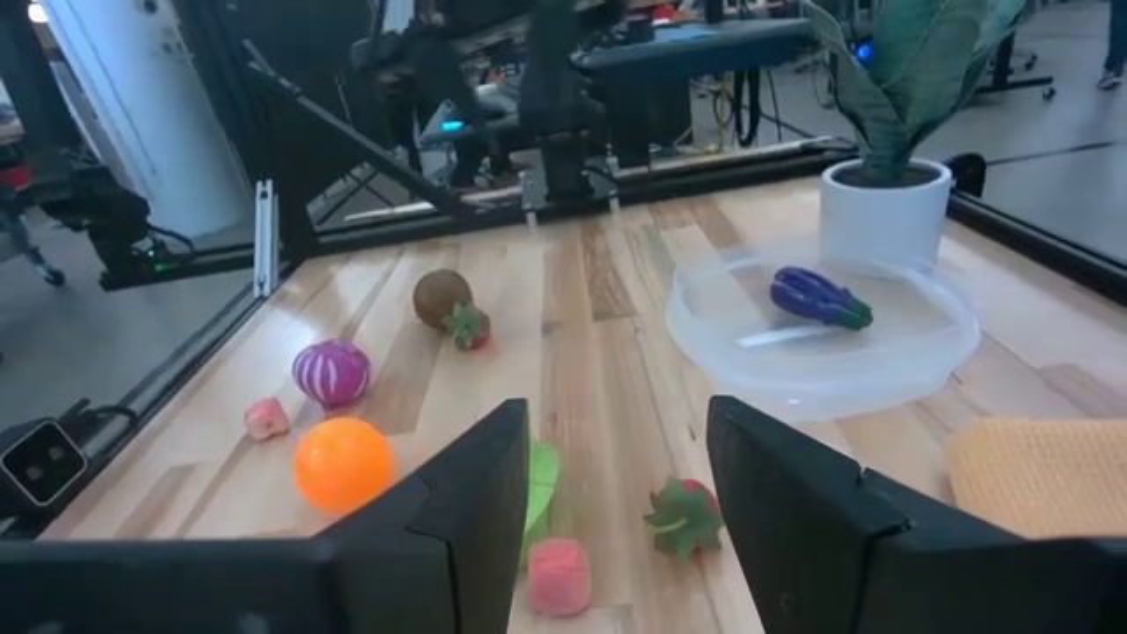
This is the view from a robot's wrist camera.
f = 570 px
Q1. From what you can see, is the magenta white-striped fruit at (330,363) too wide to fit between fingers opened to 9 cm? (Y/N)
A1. N

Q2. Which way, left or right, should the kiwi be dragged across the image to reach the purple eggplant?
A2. right

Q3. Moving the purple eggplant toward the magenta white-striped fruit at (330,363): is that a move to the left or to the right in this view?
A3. left

